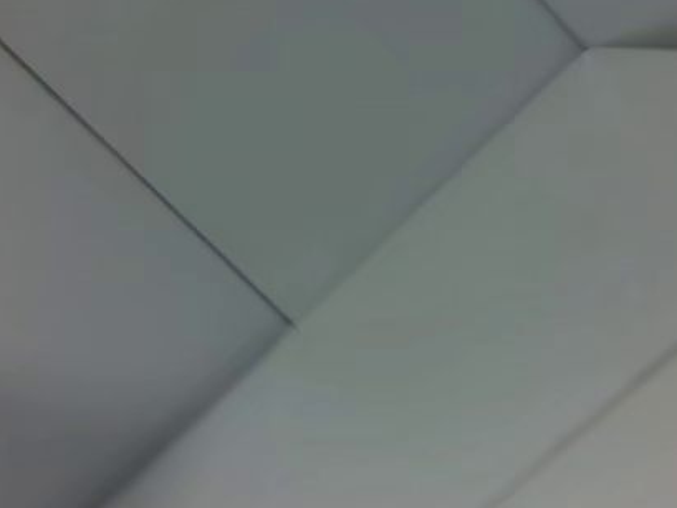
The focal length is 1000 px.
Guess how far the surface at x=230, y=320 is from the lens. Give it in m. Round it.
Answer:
It's 0.98 meters away.
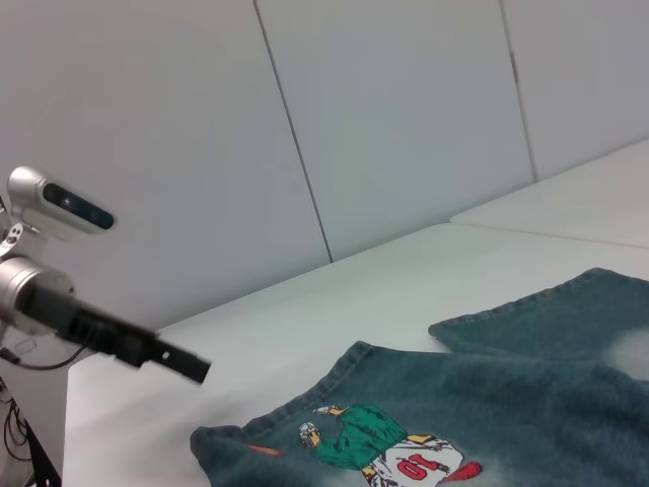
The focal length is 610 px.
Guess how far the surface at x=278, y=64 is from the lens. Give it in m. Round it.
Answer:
It's 0.89 meters away.
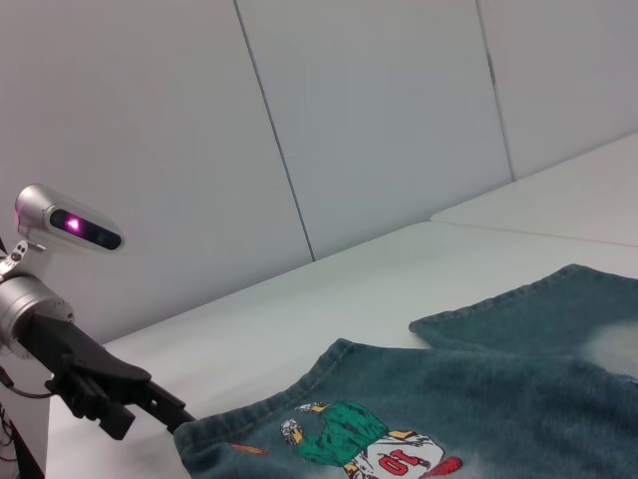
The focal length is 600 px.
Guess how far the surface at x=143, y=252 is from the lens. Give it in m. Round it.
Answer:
It's 0.87 meters away.
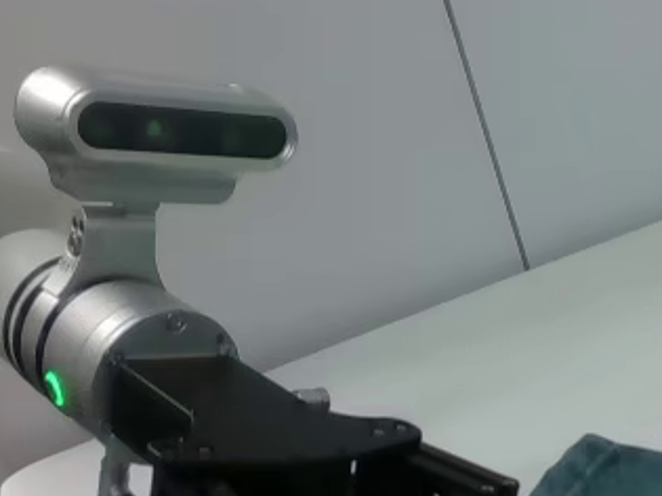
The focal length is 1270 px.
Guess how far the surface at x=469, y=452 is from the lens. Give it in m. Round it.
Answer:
It's 0.64 meters away.
